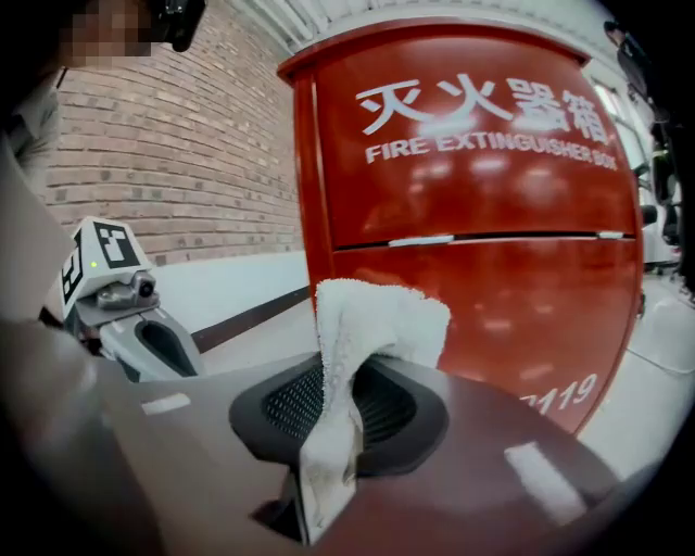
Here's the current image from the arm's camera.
Determine the distance from the point at (225, 179) to the point at (422, 250). (in m) Digits only. -> 0.930
Which is at less depth: the point at (388, 165) or the point at (194, 231)? -> point at (388, 165)
closest to cam between the point at (395, 260) and the point at (206, 213)? -> point at (395, 260)
hey which is further back, the point at (225, 179) or the point at (422, 250) -> point at (225, 179)
